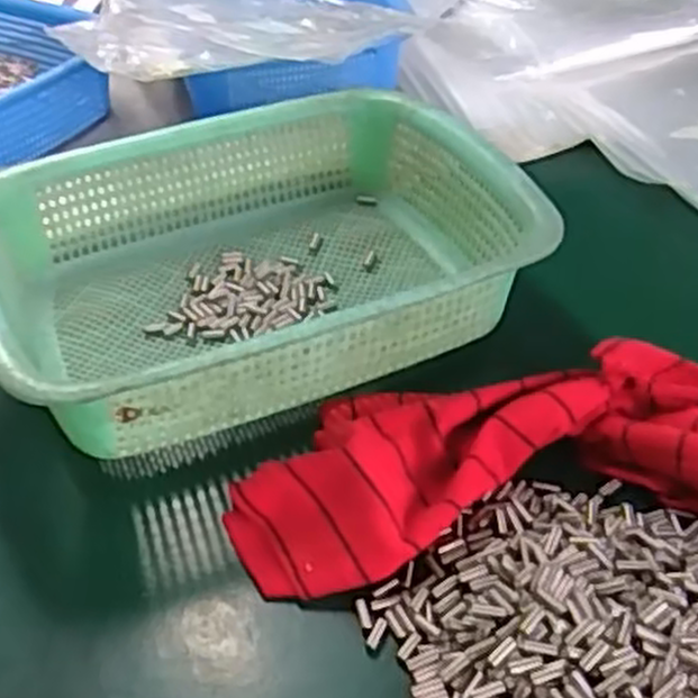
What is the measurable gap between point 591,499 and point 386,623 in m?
0.114

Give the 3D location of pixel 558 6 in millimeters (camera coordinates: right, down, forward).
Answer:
(193, -317, 799)

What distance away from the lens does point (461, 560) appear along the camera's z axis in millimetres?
399

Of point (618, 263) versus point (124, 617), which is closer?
point (124, 617)

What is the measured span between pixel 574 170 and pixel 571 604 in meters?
0.378

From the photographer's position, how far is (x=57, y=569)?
419 mm

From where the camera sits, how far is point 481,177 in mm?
522

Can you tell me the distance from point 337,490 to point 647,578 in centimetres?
13.2

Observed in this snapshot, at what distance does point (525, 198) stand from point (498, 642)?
233mm

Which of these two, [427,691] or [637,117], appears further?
[637,117]

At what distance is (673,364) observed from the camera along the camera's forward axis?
436 millimetres

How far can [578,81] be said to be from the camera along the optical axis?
2.466ft

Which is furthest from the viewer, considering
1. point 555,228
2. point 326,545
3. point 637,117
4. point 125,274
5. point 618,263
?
point 637,117

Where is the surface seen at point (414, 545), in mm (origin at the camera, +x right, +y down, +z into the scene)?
(27, 82, 393)

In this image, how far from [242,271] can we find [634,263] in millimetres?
277

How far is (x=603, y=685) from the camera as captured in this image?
344 millimetres

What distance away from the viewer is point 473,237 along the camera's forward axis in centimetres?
53.4

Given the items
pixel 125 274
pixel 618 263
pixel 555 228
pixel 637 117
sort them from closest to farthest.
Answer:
pixel 555 228, pixel 125 274, pixel 618 263, pixel 637 117

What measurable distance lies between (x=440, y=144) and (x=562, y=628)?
30.4cm

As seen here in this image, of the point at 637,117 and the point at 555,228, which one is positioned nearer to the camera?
the point at 555,228

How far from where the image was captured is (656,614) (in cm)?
36.2

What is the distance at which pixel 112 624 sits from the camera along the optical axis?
1.307ft

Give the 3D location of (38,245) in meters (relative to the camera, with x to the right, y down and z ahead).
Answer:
(-0.191, -0.065, 0.537)
